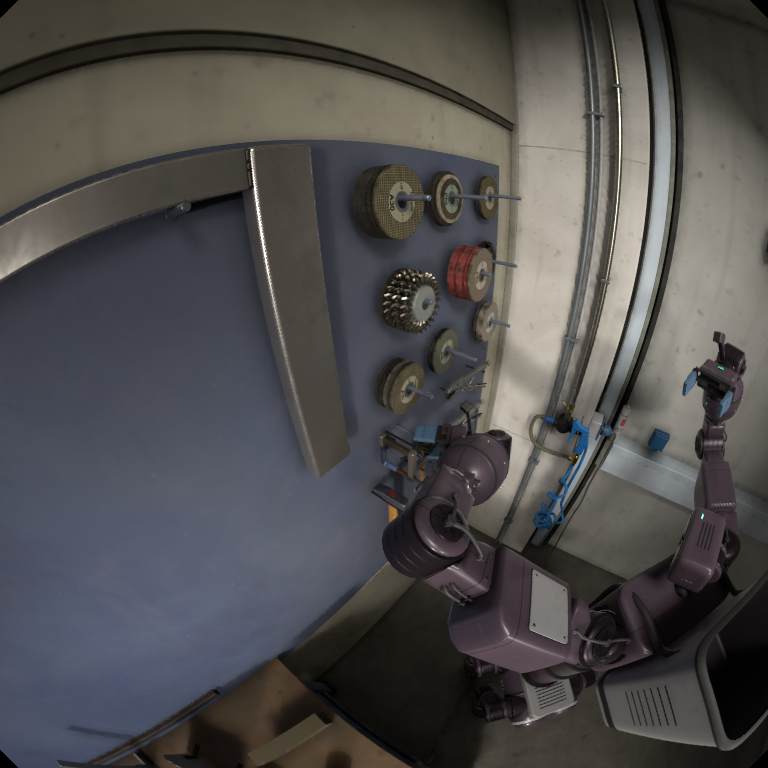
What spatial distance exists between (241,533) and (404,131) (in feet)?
2.67

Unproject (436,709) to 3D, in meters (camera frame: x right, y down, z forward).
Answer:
(0.273, 1.694, 1.028)

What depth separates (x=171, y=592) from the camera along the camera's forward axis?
1.292 ft

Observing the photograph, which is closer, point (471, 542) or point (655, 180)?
point (471, 542)

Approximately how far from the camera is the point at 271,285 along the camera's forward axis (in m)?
0.36

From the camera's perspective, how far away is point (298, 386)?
0.45 metres

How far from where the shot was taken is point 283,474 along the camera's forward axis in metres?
0.54

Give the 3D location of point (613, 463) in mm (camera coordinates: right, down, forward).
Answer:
(1059, 367, 1180)

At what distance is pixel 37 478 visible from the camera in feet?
0.66

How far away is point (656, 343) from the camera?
92.6 cm

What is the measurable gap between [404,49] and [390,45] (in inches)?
1.64

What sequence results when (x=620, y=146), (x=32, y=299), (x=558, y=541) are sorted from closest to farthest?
(x=32, y=299)
(x=620, y=146)
(x=558, y=541)

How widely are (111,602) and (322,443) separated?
1.593 ft

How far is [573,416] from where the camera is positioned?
3.470 feet

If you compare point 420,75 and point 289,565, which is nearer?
point 420,75

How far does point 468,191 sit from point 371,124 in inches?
13.81

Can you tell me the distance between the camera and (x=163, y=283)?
284mm

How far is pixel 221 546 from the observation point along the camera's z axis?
1.529ft

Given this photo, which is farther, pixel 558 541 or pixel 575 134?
pixel 558 541

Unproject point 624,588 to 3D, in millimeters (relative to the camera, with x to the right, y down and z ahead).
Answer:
(438, 372, 379)

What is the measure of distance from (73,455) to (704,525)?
3.058ft

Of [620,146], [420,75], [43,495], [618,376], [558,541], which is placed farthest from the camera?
[558,541]

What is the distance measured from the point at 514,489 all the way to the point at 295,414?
1.49 meters
